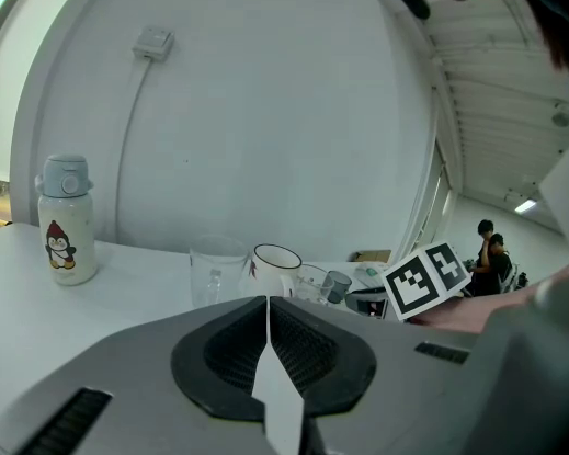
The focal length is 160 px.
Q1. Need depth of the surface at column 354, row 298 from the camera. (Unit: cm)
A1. 30.3 cm

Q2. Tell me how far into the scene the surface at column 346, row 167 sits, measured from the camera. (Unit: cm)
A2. 67.9 cm

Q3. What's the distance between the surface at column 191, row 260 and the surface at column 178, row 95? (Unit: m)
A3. 0.419 m

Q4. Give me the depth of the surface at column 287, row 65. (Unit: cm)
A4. 39.9 cm

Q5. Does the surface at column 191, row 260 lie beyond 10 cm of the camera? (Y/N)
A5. Y

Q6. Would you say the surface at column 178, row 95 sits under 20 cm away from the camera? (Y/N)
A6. N

